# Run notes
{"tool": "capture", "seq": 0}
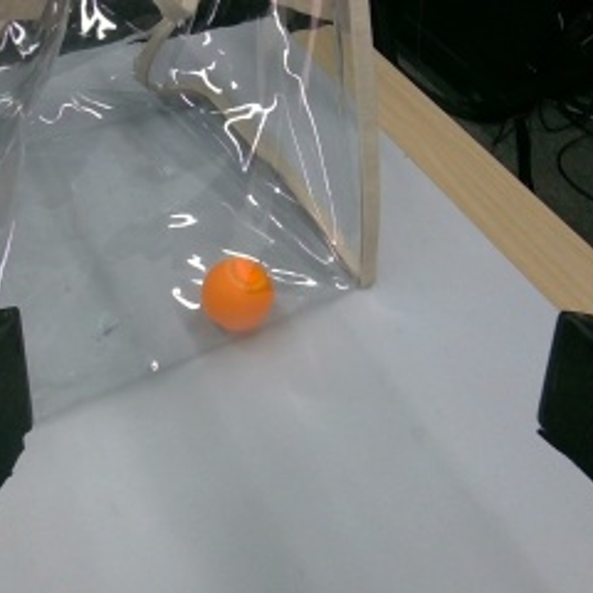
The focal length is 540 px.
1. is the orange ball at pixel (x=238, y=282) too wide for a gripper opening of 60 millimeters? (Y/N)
N
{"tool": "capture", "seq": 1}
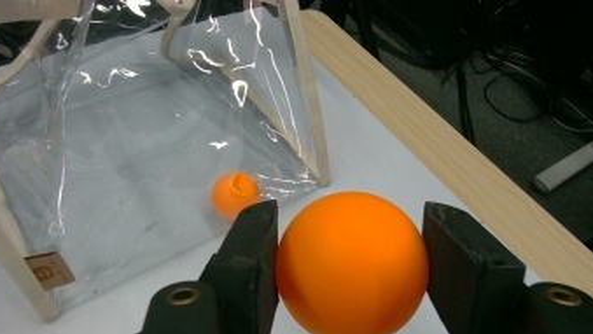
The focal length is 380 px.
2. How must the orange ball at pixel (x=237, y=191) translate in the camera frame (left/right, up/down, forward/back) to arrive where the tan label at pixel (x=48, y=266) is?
left: 106 millimeters; down: 50 millimeters; back: 64 millimeters
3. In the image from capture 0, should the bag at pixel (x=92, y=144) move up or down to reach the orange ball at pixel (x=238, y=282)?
down
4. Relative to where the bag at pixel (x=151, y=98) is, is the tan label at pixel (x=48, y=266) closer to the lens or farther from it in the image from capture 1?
closer
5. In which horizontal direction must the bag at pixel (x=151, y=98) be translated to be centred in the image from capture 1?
right
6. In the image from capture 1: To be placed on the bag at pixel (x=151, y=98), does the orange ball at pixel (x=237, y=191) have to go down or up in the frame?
up
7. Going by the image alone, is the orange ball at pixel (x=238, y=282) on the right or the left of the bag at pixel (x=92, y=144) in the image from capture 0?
right
